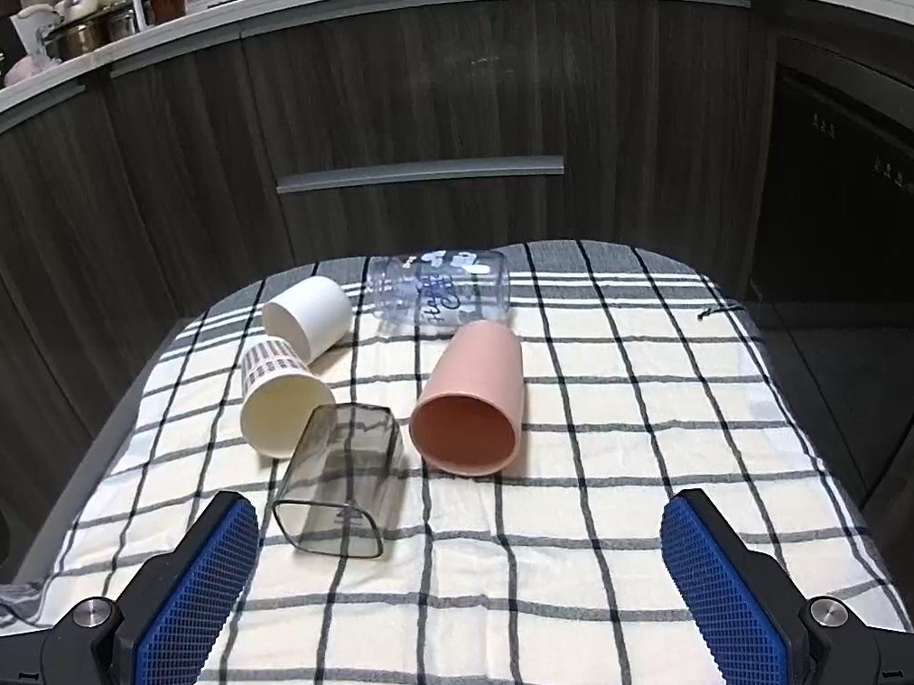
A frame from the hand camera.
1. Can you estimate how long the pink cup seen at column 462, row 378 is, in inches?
4.6in
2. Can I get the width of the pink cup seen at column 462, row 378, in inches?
2.7in
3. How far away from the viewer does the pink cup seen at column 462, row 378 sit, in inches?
14.4in
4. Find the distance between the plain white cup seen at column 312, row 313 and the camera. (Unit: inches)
19.0in
